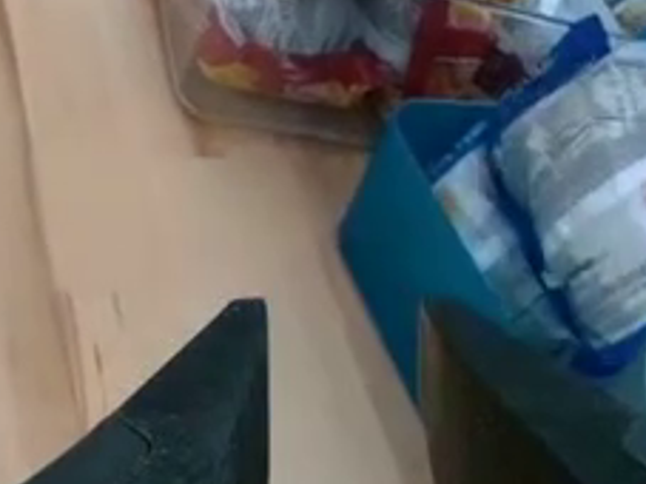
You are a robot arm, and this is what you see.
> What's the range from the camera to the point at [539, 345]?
The estimated depth of the point at [539, 345] from the camera is 13 inches.
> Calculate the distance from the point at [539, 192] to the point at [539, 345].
The point at [539, 192] and the point at [539, 345] sit about 2 inches from each other.
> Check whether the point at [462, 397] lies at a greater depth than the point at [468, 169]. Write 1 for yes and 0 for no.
0
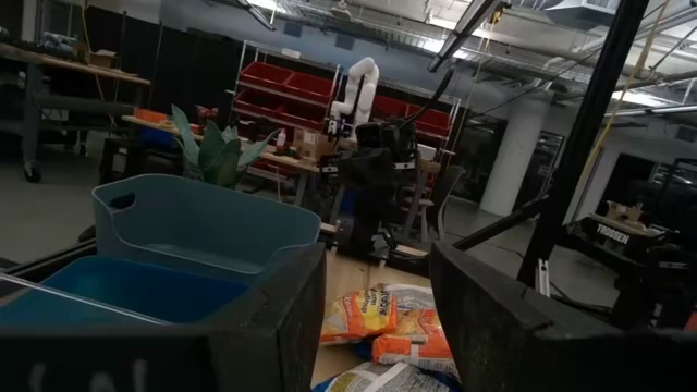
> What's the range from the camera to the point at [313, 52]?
The estimated depth of the point at [313, 52] from the camera is 192 inches.
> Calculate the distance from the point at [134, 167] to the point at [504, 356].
The point at [134, 167] and the point at [504, 356] sit about 139 inches from each other.
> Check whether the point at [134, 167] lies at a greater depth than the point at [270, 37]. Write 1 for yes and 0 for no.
0
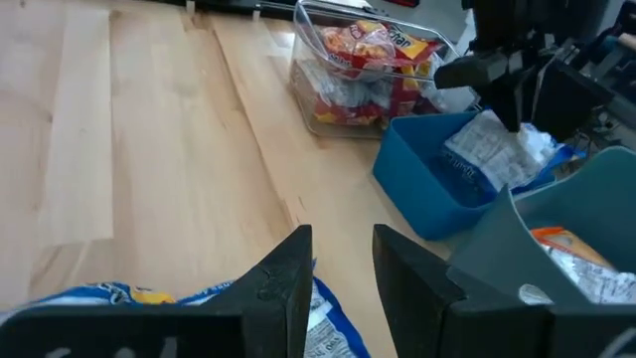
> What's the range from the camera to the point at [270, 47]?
The estimated depth of the point at [270, 47] from the camera is 20 inches.
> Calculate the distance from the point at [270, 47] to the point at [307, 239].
The point at [270, 47] and the point at [307, 239] sit about 19 inches from each other.
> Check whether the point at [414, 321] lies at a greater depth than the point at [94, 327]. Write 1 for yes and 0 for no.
1
